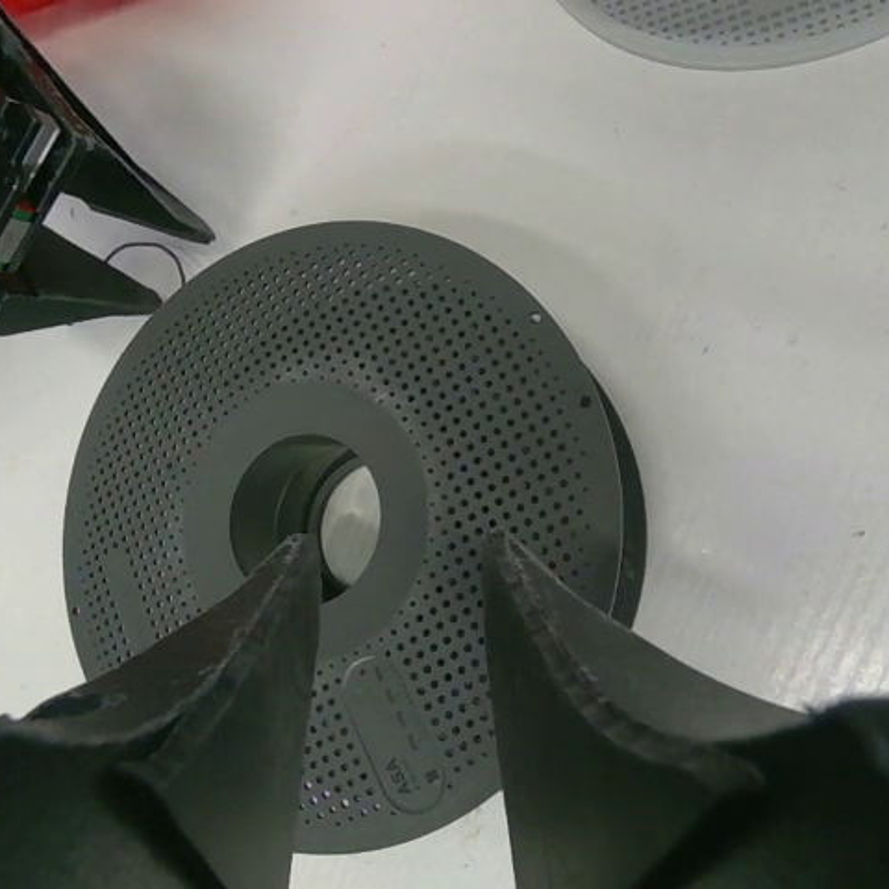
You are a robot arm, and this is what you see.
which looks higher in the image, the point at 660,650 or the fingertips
In the image, the fingertips appear higher than the point at 660,650.
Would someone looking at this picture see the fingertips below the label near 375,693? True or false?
False.
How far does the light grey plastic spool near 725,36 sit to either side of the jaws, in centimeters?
From here, 11.7 cm to the right.
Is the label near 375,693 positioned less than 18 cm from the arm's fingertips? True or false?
True
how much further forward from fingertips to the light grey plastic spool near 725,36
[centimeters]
21.9 cm in the pointing direction.
